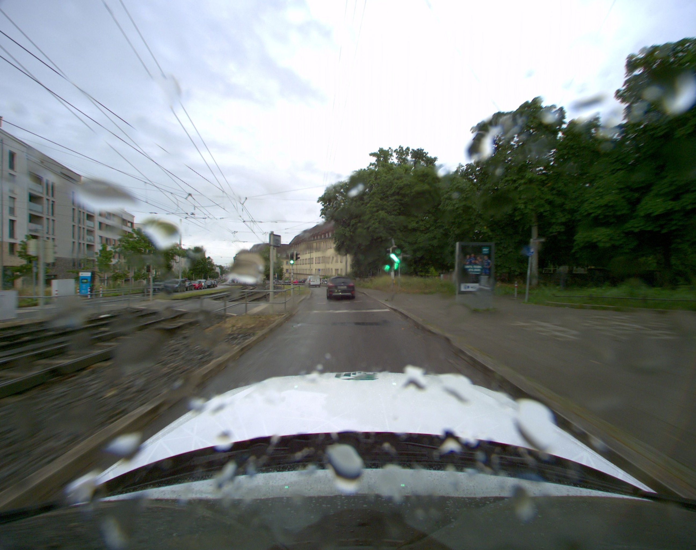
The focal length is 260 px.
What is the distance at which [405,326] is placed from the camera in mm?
7564

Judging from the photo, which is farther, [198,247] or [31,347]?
[198,247]

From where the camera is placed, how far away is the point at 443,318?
26.0 ft

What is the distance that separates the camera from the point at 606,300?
389 inches

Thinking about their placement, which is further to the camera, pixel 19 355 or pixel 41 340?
pixel 41 340

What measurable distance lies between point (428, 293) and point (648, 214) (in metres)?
13.1

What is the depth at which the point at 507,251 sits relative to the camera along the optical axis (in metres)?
21.4

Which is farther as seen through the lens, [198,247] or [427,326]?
[198,247]

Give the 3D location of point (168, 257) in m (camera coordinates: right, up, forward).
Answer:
(-23.67, 1.97, 33.39)

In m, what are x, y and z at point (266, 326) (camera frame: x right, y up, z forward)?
(-2.42, -1.46, 7.29)

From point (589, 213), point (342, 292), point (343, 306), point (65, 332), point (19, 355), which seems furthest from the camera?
point (589, 213)

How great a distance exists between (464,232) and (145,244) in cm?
3619

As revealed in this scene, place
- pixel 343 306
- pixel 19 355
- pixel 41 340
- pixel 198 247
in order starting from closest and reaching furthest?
pixel 19 355
pixel 41 340
pixel 343 306
pixel 198 247

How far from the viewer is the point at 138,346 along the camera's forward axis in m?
5.85

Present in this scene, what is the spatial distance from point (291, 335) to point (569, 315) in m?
8.55

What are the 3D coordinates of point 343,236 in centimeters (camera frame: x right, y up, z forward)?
(-122, 477, 3429)

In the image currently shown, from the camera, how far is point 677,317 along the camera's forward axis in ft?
26.5

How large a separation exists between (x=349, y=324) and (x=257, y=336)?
287 centimetres

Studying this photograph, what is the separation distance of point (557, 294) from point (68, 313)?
74.3ft

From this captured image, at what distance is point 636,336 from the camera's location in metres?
5.40

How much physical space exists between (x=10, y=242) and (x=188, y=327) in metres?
46.1

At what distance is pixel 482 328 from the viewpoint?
6.46m

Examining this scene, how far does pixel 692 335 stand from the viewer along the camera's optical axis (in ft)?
18.0
